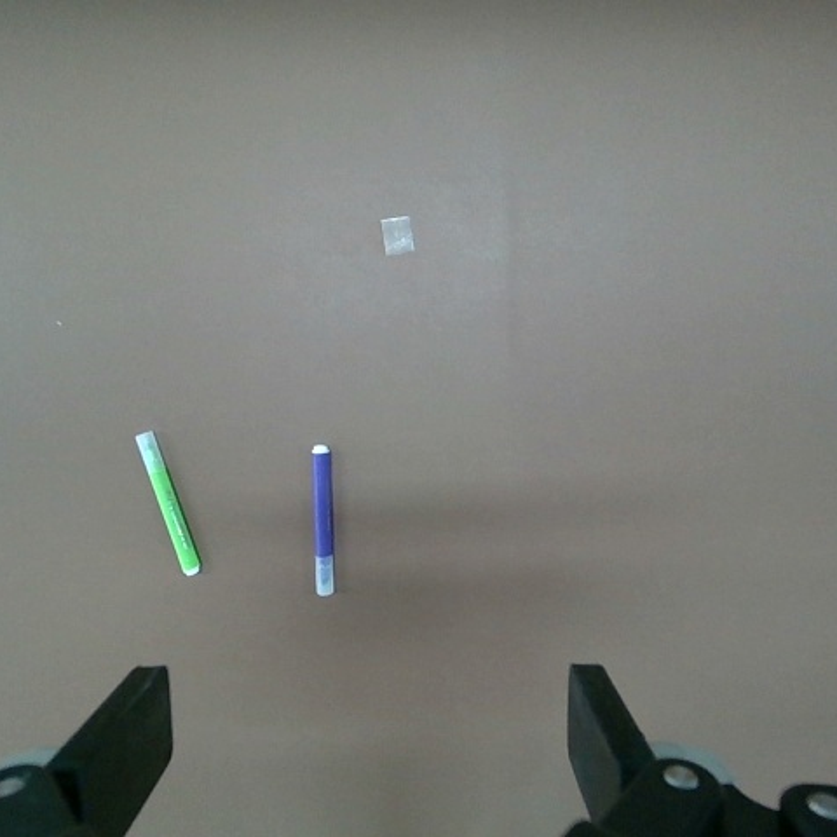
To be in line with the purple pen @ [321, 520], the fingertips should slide 7 cm left.
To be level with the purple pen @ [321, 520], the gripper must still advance 42 cm.
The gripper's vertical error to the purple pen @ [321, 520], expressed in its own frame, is 6 cm down.
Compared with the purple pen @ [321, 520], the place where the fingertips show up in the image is lower.
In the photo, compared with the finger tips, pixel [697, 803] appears lower.
